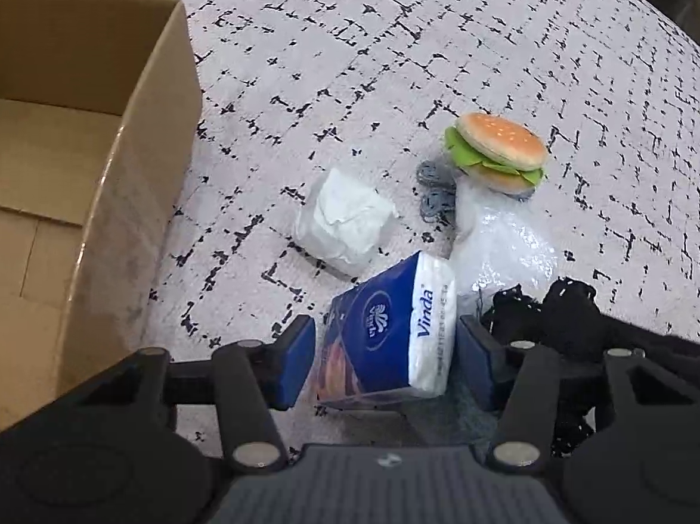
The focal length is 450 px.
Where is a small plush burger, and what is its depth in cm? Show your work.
Pixel: (492, 148)
Opposite edges: (456, 124), (540, 179)
Size in the image = sqrt((540 - 456)**2 + (179 - 124)**2) = 100 px
Physical size ~ 5.1 cm
Distance = focal length * physical size / size in the image = 450 * 5.1 / 100 = 22.9 cm
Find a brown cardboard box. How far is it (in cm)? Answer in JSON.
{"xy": [58, 102], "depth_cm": 20.0}
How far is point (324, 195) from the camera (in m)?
0.206
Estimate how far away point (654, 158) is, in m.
0.328
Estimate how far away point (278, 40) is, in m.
0.268
